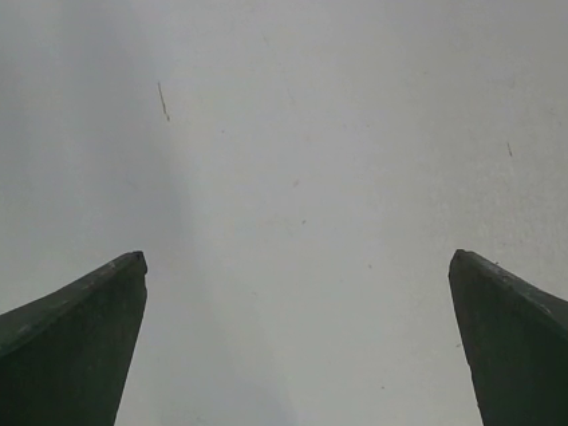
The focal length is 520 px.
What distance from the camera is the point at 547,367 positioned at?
0.294ft

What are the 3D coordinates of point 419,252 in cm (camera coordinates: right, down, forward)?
(9.6, 2.8, 36.6)

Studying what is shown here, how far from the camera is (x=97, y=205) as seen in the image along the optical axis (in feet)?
1.166

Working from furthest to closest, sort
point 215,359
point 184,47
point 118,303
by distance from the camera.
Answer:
point 215,359 → point 184,47 → point 118,303

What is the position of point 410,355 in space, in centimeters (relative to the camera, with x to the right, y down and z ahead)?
(9.2, 10.3, 37.6)

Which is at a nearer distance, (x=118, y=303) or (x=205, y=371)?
(x=118, y=303)

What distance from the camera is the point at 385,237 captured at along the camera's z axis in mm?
364

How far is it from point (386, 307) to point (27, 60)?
29.3 cm

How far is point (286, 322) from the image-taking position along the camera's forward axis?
37.0 centimetres

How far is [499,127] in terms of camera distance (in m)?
0.356

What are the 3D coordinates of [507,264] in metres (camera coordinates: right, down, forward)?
(0.160, 0.037, 0.369)

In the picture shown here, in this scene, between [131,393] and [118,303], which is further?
[131,393]

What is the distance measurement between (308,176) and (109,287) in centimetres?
24.5

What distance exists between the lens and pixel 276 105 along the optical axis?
1.149 feet

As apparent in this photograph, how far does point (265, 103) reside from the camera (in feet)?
1.148

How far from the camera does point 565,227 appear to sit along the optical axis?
36.7cm

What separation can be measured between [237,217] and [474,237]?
167 millimetres

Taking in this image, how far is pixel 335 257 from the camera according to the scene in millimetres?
365

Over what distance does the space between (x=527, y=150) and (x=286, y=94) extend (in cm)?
17.3

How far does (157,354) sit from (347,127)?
0.205m

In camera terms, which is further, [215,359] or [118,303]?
[215,359]

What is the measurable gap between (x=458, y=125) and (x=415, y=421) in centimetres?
21.6

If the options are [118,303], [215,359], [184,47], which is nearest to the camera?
[118,303]
